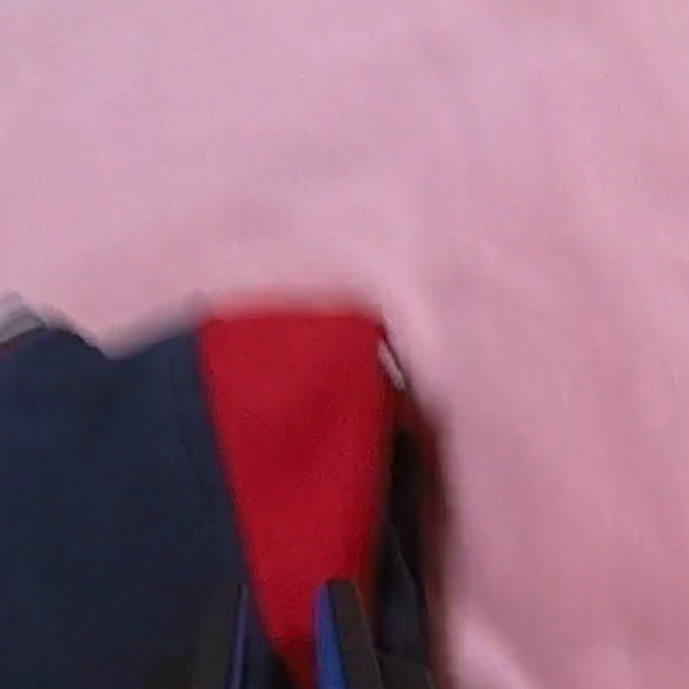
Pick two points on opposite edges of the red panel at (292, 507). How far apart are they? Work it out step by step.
Real size ~ 3.1 cm
Edge pixels: (237, 522), (389, 483)
Size in the image = sqrt((389 - 237)**2 + (522 - 483)**2) = 157 px
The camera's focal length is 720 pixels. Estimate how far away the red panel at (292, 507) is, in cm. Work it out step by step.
Distance = focal length * real size / size in the image = 720 * 3.1 / 157 = 14.2 cm
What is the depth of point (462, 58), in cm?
22.8
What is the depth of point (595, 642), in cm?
13.7
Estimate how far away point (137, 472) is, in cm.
15.7
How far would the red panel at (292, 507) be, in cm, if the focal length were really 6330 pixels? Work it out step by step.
Distance = focal length * real size / size in the image = 6330 * 3.1 / 157 = 125.0 cm
